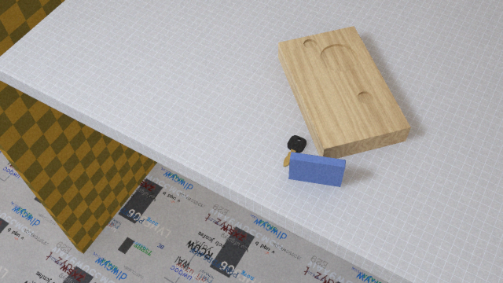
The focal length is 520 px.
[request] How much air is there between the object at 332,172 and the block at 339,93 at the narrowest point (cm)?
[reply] 1.8
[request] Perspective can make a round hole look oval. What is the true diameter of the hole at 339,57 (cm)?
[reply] 4.3
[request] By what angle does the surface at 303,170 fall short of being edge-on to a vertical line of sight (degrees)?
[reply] 0
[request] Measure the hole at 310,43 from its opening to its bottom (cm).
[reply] 0.4
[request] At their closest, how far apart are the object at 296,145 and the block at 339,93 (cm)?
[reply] 0.8
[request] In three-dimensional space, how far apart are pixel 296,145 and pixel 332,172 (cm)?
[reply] 6.1
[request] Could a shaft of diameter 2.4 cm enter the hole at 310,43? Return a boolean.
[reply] False
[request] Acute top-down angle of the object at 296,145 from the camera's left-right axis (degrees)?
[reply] 62
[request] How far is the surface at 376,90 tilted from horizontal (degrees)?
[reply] 1
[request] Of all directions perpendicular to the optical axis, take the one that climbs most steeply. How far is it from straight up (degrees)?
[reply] 56
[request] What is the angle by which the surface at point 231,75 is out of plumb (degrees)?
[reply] 90
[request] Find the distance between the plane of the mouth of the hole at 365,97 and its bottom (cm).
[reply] 0.3
